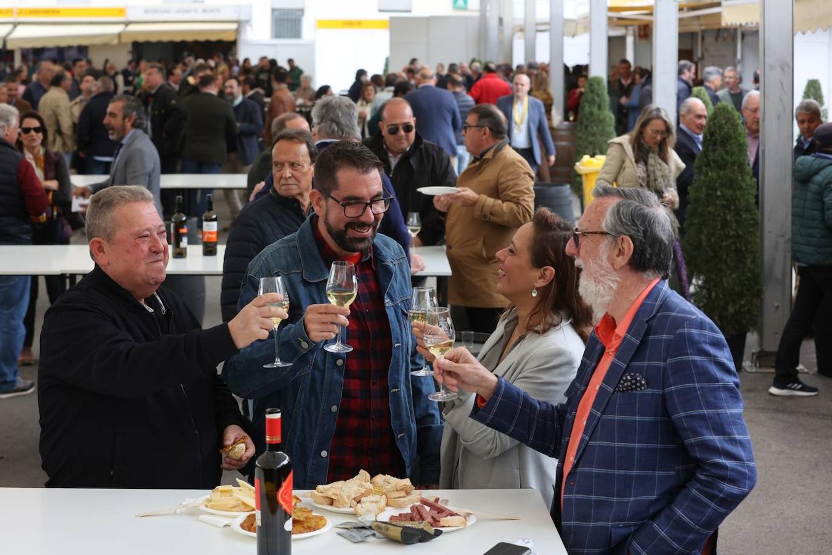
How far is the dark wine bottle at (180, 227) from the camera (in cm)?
597.7
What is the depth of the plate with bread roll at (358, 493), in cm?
243.4
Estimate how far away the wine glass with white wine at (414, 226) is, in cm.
555.1
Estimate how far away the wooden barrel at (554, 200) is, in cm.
666.8
